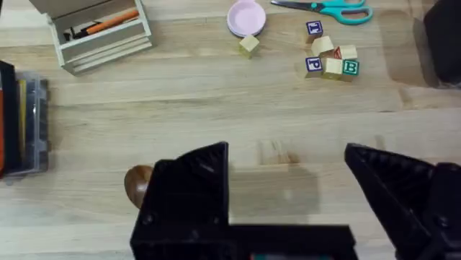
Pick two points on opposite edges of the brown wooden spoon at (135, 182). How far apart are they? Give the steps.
Actual span ≈ 6.2 cm
Edge pixels: (130, 199), (141, 165)
Apparent span = √((141 − 130)² + (199 − 165)²) = 36 px
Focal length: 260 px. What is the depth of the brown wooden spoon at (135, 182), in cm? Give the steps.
Distance from the camera = focal length × actual span / apparent span = 260 × 6.2 / 36 = 44.8 cm
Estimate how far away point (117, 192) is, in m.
0.489
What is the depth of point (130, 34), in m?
0.548
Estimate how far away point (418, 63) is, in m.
0.526
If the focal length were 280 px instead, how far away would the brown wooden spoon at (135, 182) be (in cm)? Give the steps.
Distance from the camera = focal length × actual span / apparent span = 280 × 6.2 / 36 = 48.2 cm
